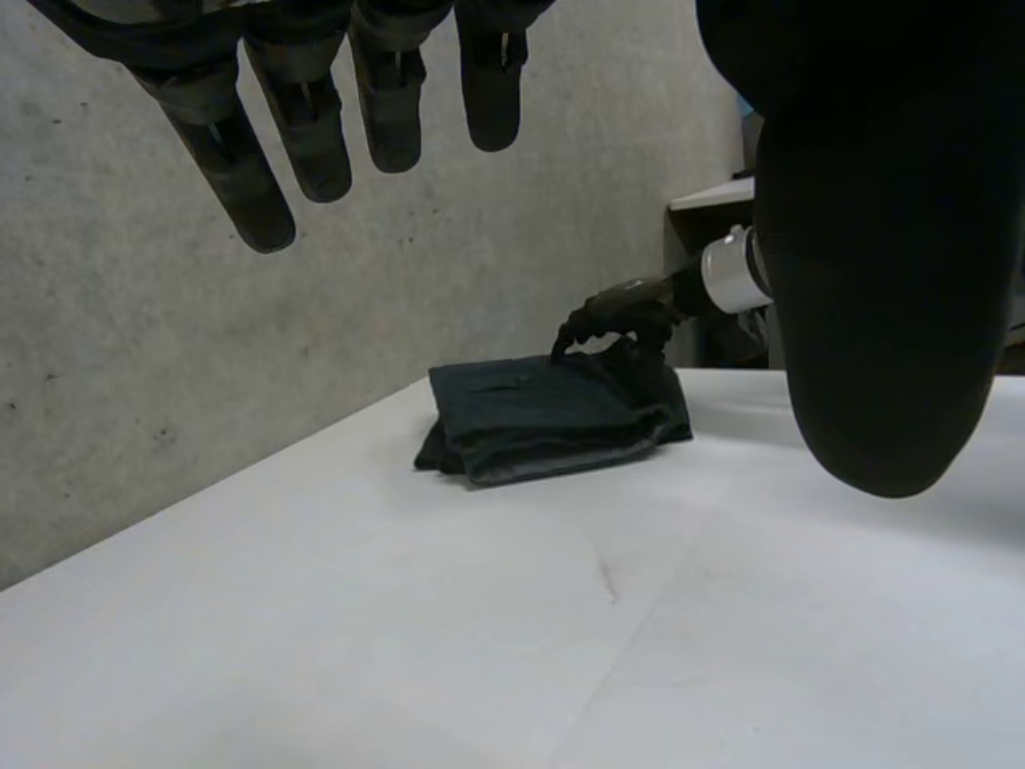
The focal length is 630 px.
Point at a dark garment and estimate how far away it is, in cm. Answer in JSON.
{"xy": [532, 417], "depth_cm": 56.0}
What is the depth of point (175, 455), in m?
0.68
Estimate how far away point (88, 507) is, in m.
0.61
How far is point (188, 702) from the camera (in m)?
0.36
